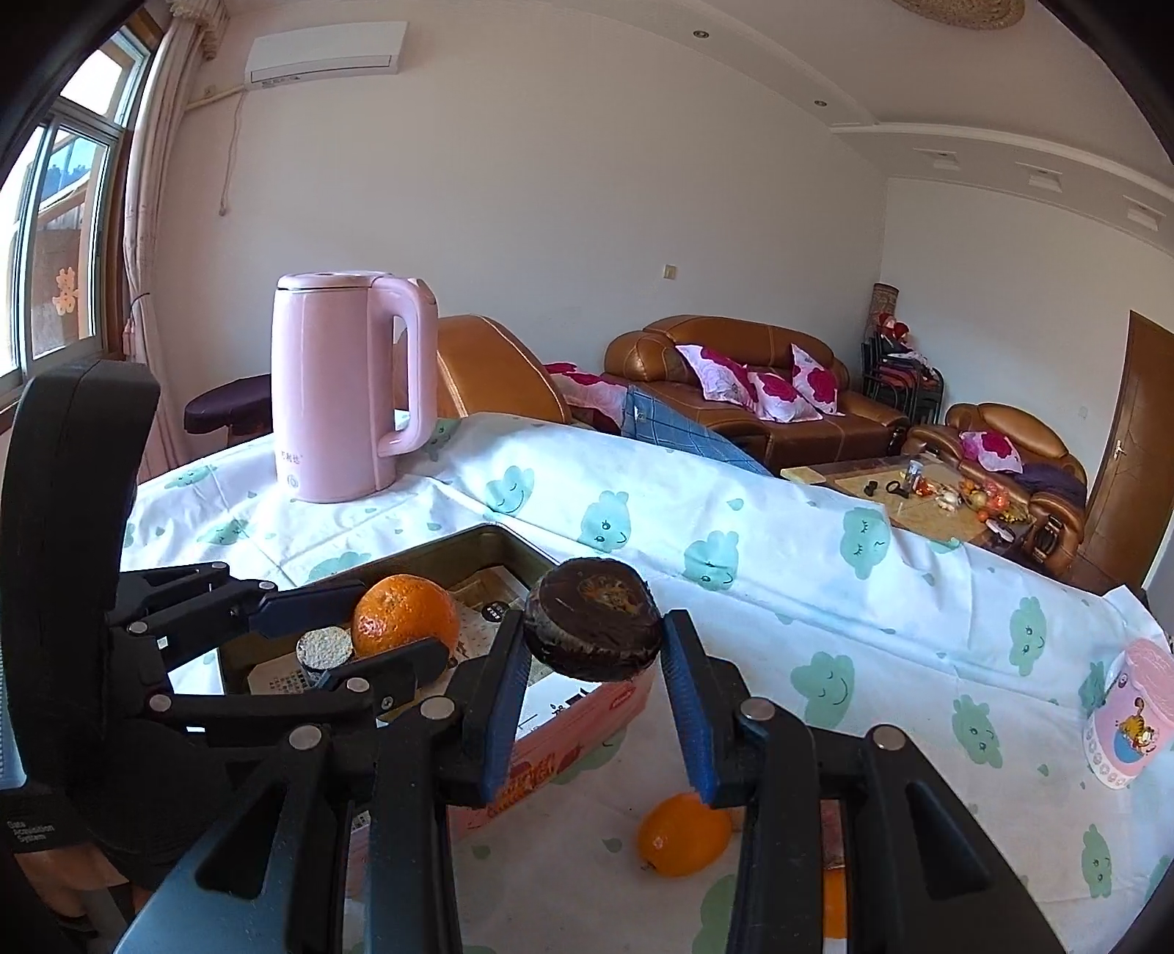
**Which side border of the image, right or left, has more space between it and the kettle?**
Right

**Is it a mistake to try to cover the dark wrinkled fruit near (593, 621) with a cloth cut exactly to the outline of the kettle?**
No

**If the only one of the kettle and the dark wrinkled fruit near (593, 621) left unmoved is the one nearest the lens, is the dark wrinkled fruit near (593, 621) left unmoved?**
Yes

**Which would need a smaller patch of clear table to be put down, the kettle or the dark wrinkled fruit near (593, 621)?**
The dark wrinkled fruit

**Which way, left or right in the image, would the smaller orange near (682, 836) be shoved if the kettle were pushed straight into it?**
Right

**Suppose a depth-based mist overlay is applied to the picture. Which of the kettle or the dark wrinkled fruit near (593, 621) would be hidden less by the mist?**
The dark wrinkled fruit

